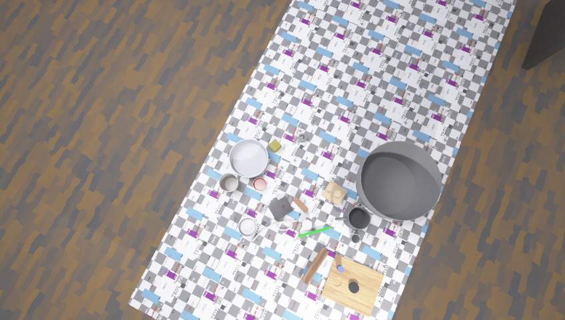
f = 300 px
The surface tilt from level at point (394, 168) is 0 degrees.
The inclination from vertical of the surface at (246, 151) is 90 degrees.
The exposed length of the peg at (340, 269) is 3 centimeters.
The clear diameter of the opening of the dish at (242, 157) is 14 centimeters.
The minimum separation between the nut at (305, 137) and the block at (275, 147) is 7 centimeters.
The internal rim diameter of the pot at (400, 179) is 26 centimeters.
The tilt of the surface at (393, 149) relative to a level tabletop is 82 degrees.
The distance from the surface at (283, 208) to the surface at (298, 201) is 6 centimeters.
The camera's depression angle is 79 degrees.
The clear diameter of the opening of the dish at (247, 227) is 6 centimeters.
